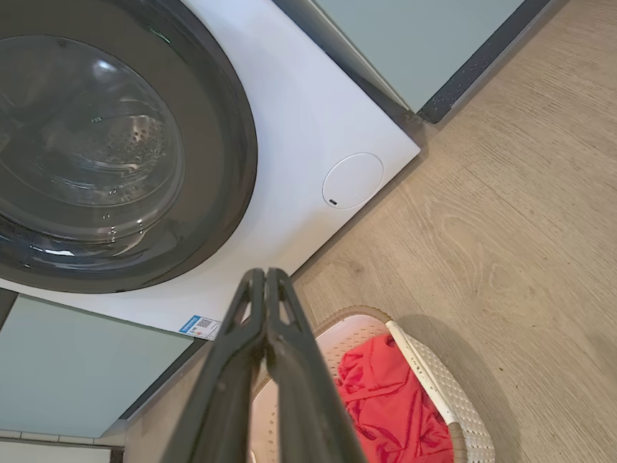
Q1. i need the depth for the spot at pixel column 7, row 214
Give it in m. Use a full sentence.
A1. Measured from the camera, the spot at pixel column 7, row 214 is 0.465 m away.

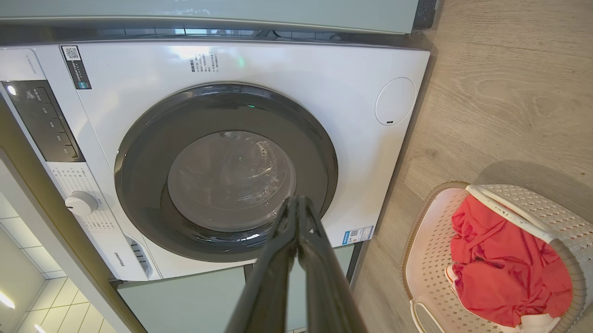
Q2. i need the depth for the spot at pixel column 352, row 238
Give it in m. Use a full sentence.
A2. Measured from the camera, the spot at pixel column 352, row 238 is 0.786 m away.

